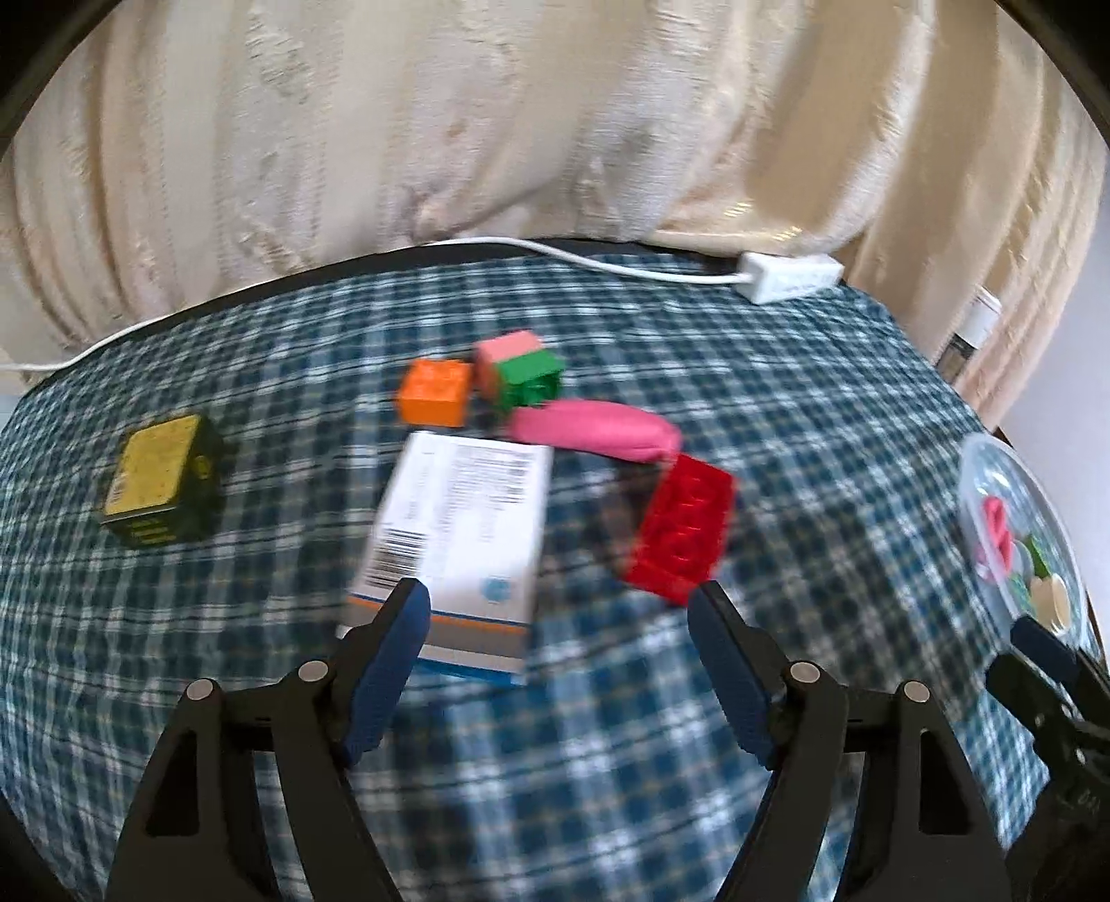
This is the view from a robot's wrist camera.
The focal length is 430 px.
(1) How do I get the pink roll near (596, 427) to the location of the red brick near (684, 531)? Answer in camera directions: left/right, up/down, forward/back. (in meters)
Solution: right 0.034 m, down 0.044 m and back 0.024 m
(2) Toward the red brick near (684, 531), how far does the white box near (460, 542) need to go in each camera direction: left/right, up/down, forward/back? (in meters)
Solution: right 0.088 m, up 0.002 m and forward 0.014 m
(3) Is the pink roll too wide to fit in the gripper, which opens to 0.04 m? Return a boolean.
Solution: false
